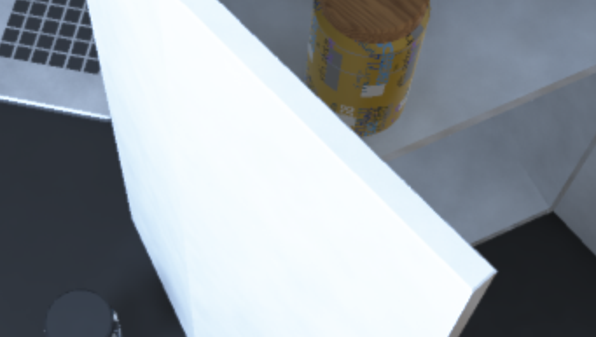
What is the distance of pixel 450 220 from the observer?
1.101 m

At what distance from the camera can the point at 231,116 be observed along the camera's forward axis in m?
0.505

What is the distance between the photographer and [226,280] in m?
0.710

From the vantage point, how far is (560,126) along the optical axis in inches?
40.38

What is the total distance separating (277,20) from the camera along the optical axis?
2.725ft

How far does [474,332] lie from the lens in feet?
3.500

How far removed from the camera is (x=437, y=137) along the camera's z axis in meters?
0.803

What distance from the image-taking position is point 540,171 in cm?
109.8

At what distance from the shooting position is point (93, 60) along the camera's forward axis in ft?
3.815
